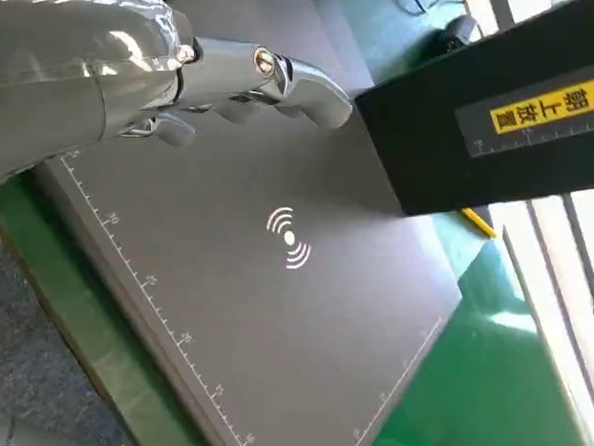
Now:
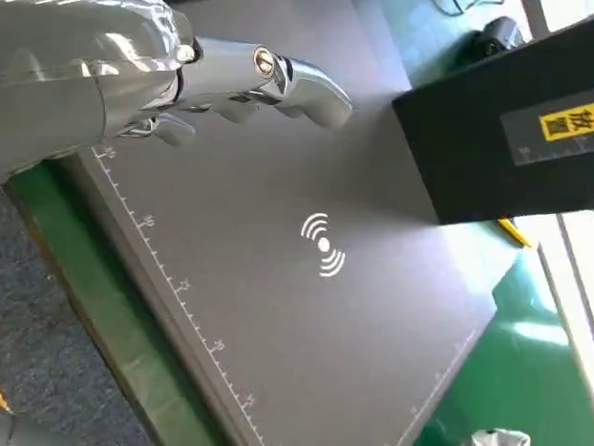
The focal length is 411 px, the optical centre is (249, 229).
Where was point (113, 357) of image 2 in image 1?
[82, 353]
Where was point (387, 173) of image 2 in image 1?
[351, 168]
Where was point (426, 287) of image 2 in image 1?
[392, 277]
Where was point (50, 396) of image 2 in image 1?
[30, 401]
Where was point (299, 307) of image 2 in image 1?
[266, 298]
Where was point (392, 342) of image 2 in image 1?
[360, 330]
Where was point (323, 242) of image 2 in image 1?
[288, 235]
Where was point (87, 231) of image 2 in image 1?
[53, 230]
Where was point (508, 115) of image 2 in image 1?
[462, 109]
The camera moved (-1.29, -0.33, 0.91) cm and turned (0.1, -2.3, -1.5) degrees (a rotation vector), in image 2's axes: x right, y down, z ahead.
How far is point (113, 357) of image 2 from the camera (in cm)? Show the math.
In image 1: (82, 353)
Lens distortion: small
Without the rotation = (82, 353) rotated by (-0.1, 2.3, 1.5) degrees = (98, 348)
Parallax in x = 98 - 113 = -15 px
Pixels from centre = 98 - 249 = -151 px
Depth = (focal length · move right - pixels from centre · move ahead) / parallax = (411 · (-1.29) - (-151) · 0.91) / (-15) = (-530.19 - (-137.41)) / (-15) = -392.78 / (-15) = 26.2 cm
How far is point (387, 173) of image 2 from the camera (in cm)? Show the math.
In image 1: (351, 168)
Lens distortion: small
Without the rotation = (351, 168) rotated by (-0.1, 2.3, 1.5) degrees = (370, 171)
Parallax in x = 370 - 387 = -17 px
Pixels from centre = 370 - 249 = 121 px
Depth = (focal length · move right - pixels from centre · move ahead) / parallax = (411 · (-1.29) - 121 · 0.91) / (-17) = (-530.19 - 110.11) / (-17) = -640.3 / (-17) = 37.7 cm
